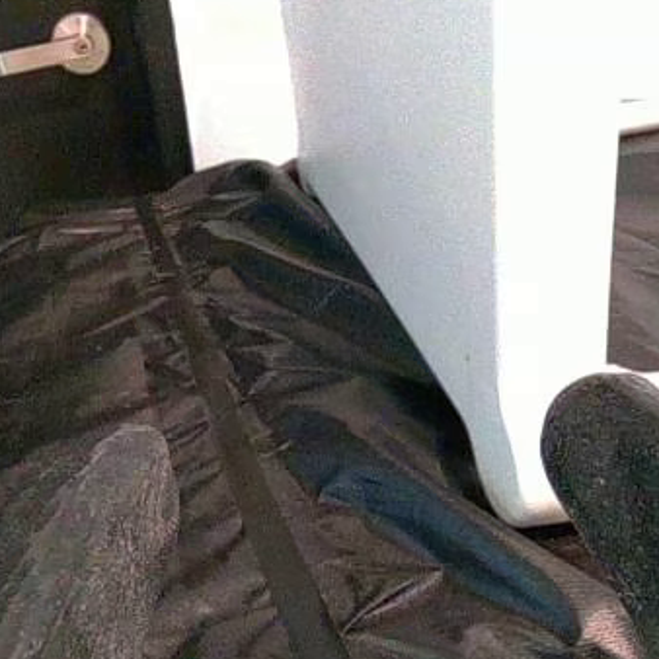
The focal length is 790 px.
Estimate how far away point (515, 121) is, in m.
0.250
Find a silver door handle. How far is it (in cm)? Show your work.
Pixel: (78, 47)
Edge pixels: (20, 74), (105, 31)
Size in pixels = √((105 − 20)² + (74 − 31)²) = 95 px
Real size ≈ 10.4 cm
Distance = focal length × real size ÷ size in pixels = 790 × 10.4 ÷ 95 = 86.5 cm
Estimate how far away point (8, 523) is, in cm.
7.5
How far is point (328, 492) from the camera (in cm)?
26.8
